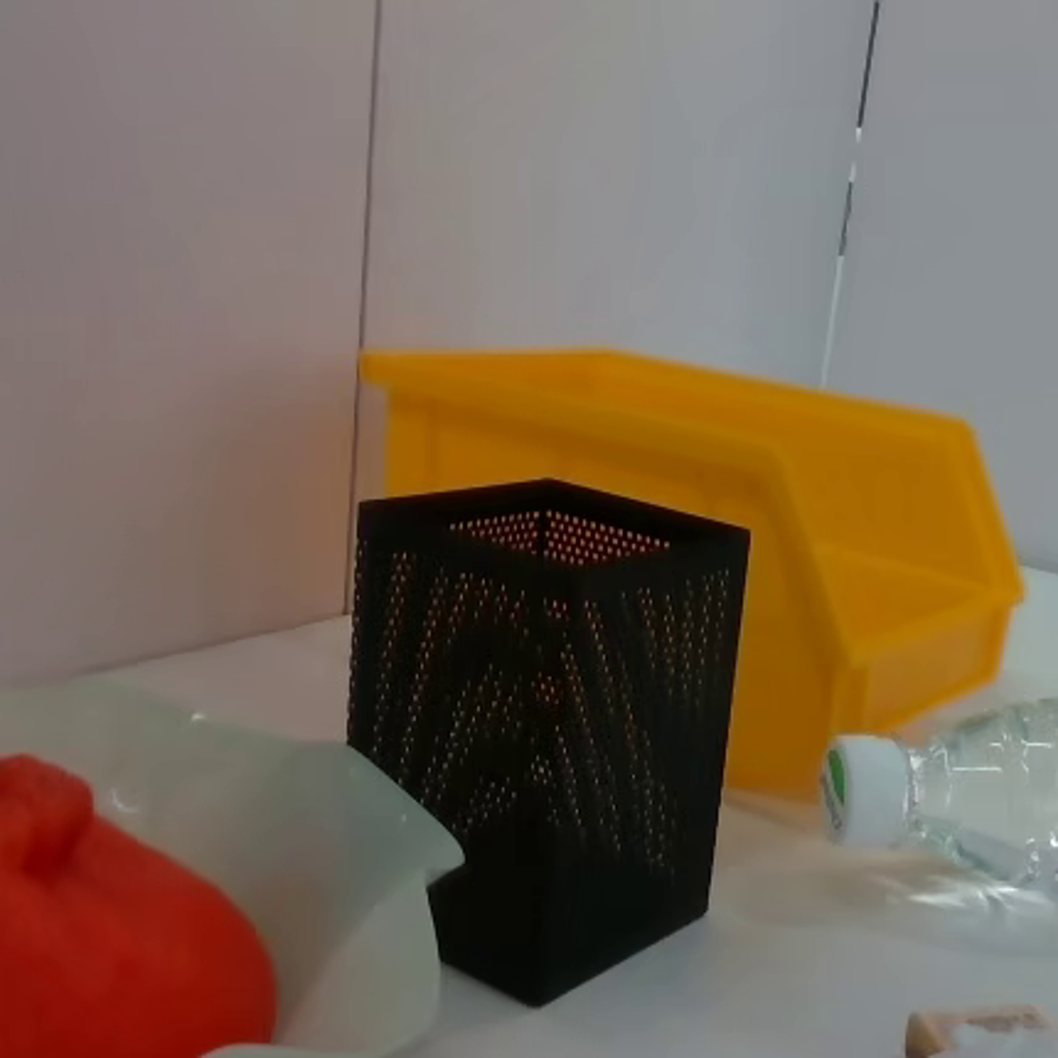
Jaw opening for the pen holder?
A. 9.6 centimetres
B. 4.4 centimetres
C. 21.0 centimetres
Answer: A
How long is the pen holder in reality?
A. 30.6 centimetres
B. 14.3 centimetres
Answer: B
